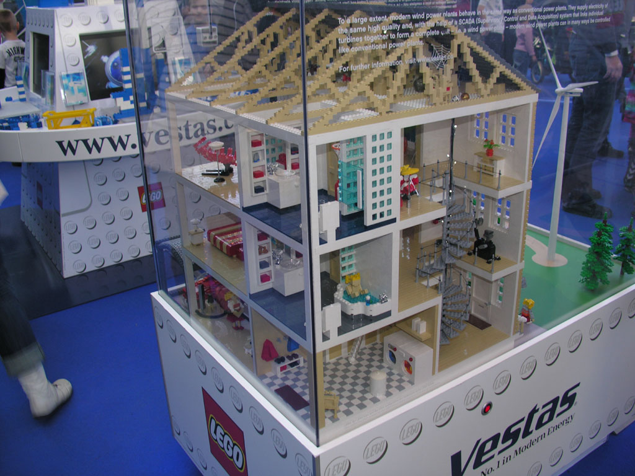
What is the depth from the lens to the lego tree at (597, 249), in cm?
160.0
